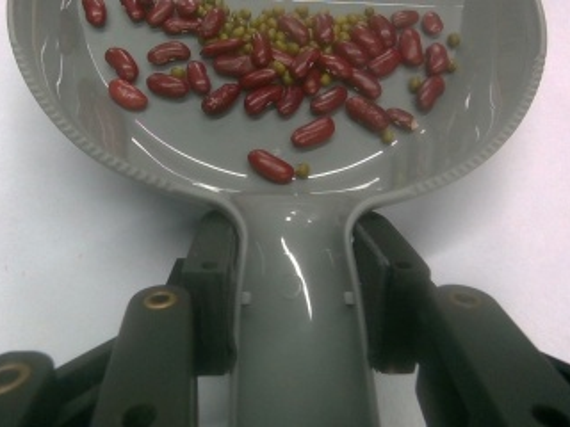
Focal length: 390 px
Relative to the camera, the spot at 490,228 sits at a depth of 14.1 cm.
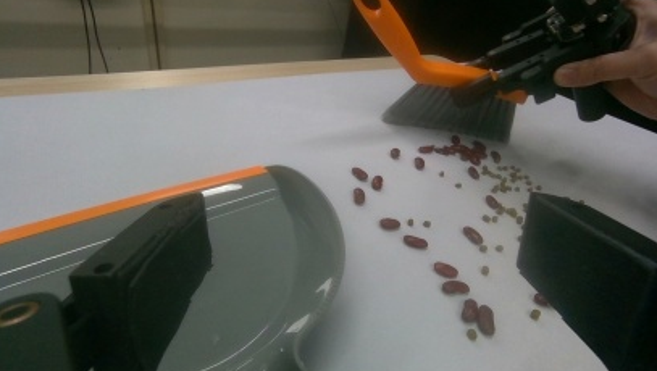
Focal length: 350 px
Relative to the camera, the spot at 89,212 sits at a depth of 20.4 cm.
